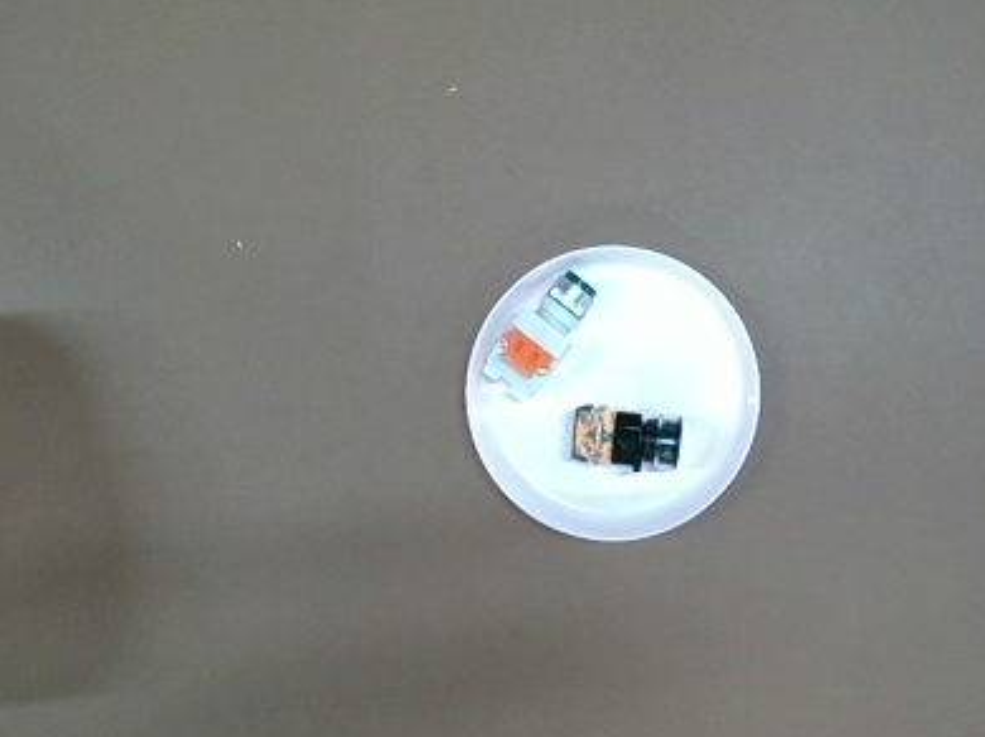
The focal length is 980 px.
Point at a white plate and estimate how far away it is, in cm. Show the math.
Location: (662, 344)
Edge pixels: (510, 497), (715, 291)
Apparent size = √((715 − 510)² + (497 − 291)²) = 291 px
Physical size ≈ 18.3 cm
Depth = focal length × physical size ÷ apparent size = 980 × 18.3 ÷ 291 = 61.6 cm
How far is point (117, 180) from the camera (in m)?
0.615
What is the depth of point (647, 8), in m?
0.600
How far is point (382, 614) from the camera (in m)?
0.645
